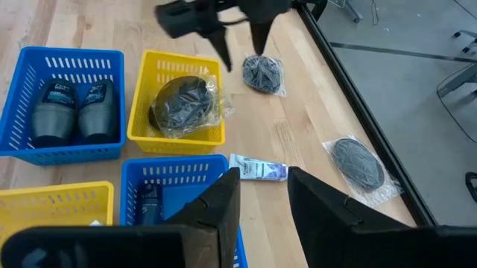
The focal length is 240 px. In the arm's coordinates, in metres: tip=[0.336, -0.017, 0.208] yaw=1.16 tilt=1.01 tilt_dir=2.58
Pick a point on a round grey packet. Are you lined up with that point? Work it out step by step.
Round grey packet: pixel (183, 104)
Spot straight below the gripper: (206, 258)
Offset right in the picture ≈ -0.050 m
Offset up in the picture ≈ 0.160 m
Picture right, in the arm's axes = (cos(yaw), sin(yaw)) = (cos(1.16), sin(1.16)) = (0.399, 0.917)
Picture up, in the arm's axes = (-sin(yaw), cos(yaw)) = (-0.917, 0.399)
Move = offset right × picture right + offset up × picture up = -0.050 × (0.399, 0.917) + 0.160 × (-0.917, 0.399) = (-0.167, 0.018) m
Goal = tip + move = (0.336, -0.017) + (-0.167, 0.018) = (0.169, 0.001) m
Length of the move = √((-0.167)² + 0.018²) = 0.168 m
Lined up (within 0.02 m)? 0.168 ≥ 0.02, so no
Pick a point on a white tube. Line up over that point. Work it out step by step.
White tube: pixel (257, 171)
Spot straight below the gripper: (206, 258)
Offset right in the picture ≈ 0.060 m
Offset up in the picture ≈ 0.109 m
Picture right, in the arm's axes = (cos(yaw), sin(yaw)) = (cos(1.16), sin(1.16)) = (0.399, 0.917)
Picture up, in the arm's axes = (-sin(yaw), cos(yaw)) = (-0.917, 0.399)
Move = offset right × picture right + offset up × picture up = 0.060 × (0.399, 0.917) + 0.109 × (-0.917, 0.399) = (-0.076, 0.099) m
Goal = tip + move = (0.336, -0.017) + (-0.076, 0.099) = (0.260, 0.082) m
Length of the move = √((-0.076)² + 0.099²) = 0.125 m
Lined up before the move (within 0.02 m)? 0.125 ≥ 0.02, so no
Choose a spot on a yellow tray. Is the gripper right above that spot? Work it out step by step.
Yellow tray: pixel (139, 130)
Spot straight below the gripper: (206, 258)
Offset right in the picture ≈ -0.100 m
Offset up in the picture ≈ 0.134 m
Picture right, in the arm's axes = (cos(yaw), sin(yaw)) = (cos(1.16), sin(1.16)) = (0.399, 0.917)
Picture up, in the arm's axes = (-sin(yaw), cos(yaw)) = (-0.917, 0.399)
Move = offset right × picture right + offset up × picture up = -0.100 × (0.399, 0.917) + 0.134 × (-0.917, 0.399) = (-0.163, -0.038) m
Goal = tip + move = (0.336, -0.017) + (-0.163, -0.038) = (0.173, -0.055) m
Length of the move = √((-0.163)² + (-0.038)²) = 0.167 m
Lined up (within 0.02 m)? 0.167 ≥ 0.02, so no
